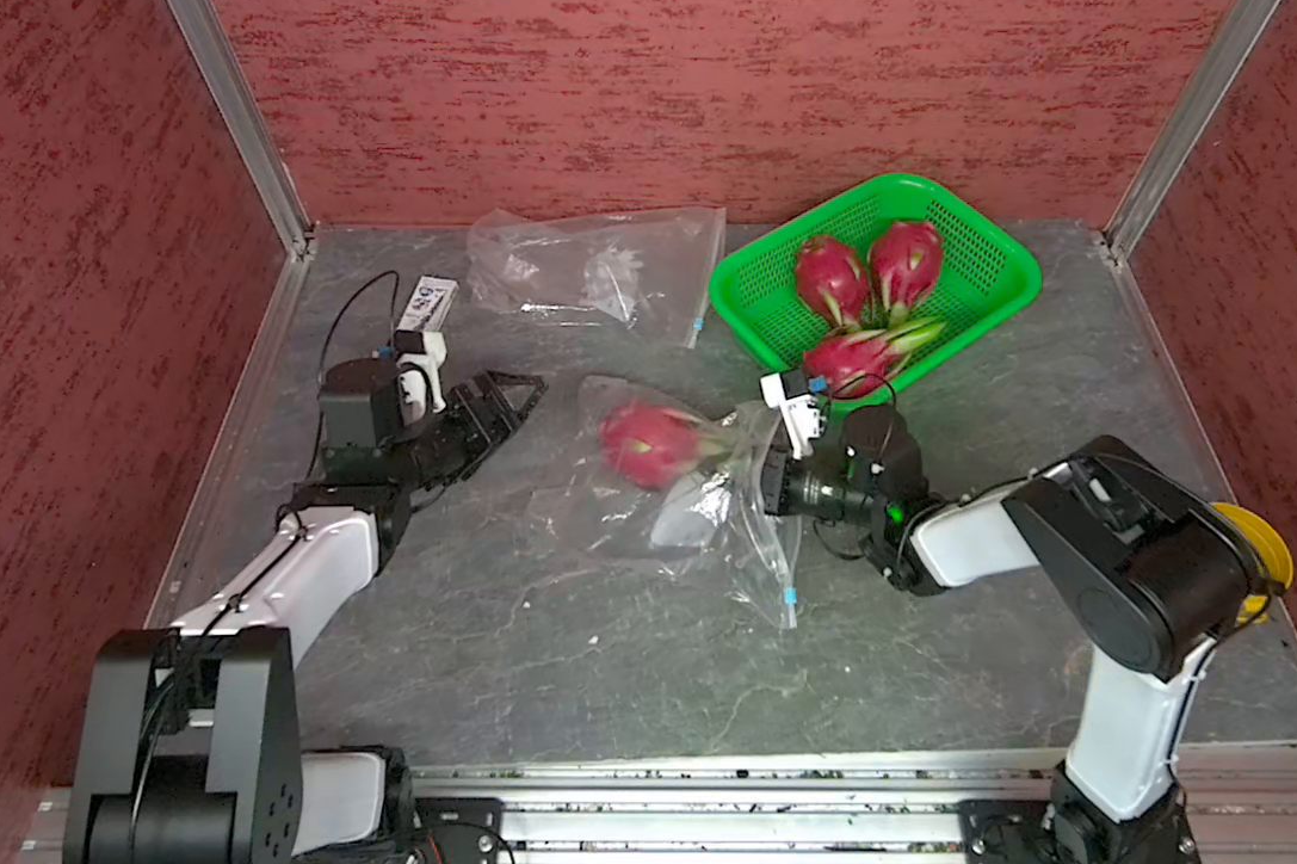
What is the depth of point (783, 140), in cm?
113.3
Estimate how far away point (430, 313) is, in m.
1.124
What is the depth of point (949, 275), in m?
1.170
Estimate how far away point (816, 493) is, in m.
0.824
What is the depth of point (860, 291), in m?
1.085
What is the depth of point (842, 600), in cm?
90.3
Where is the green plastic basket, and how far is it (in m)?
(988, 273), 1.127 m
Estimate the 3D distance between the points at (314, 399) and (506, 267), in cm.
28.6
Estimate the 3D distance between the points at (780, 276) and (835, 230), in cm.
10.0
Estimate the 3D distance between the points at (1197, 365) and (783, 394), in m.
0.614
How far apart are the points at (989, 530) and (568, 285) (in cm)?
66.6
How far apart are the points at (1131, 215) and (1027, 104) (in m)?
0.271
